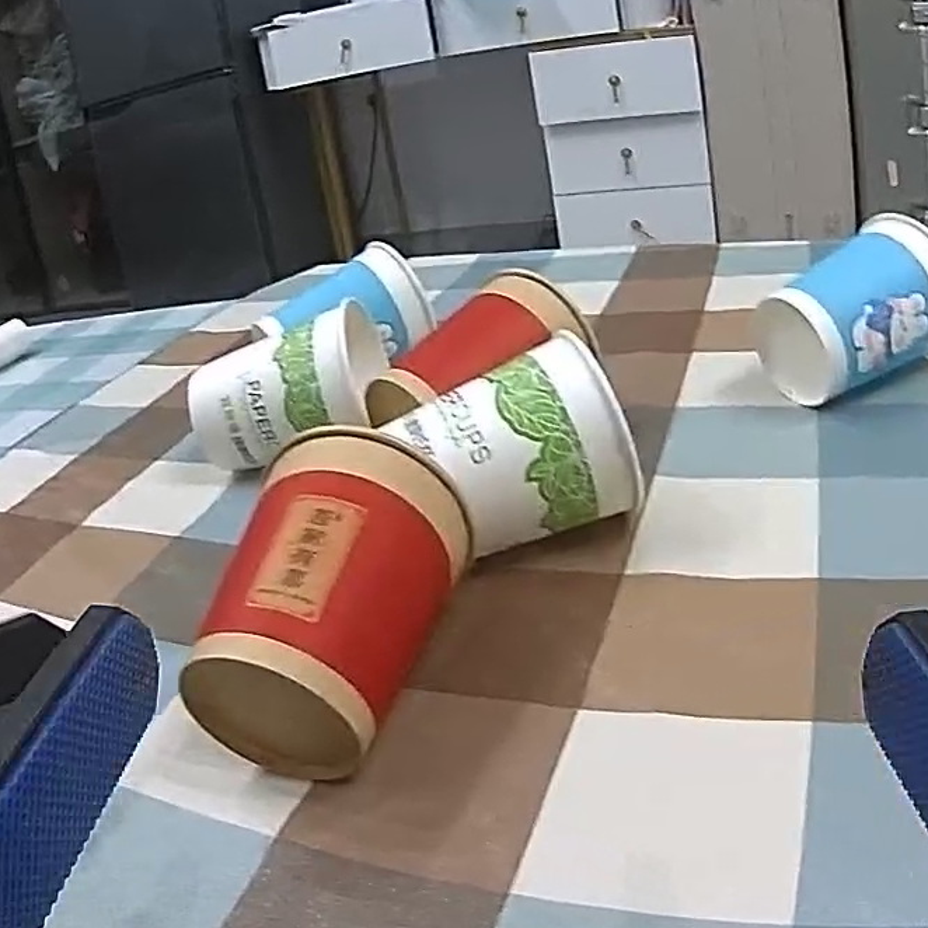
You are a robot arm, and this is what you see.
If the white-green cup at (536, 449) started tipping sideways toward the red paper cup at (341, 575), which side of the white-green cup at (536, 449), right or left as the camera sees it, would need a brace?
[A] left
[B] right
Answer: A
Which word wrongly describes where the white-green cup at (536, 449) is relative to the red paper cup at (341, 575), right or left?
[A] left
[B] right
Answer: A
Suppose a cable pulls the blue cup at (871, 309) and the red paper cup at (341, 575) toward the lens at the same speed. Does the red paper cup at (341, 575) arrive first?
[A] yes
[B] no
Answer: A
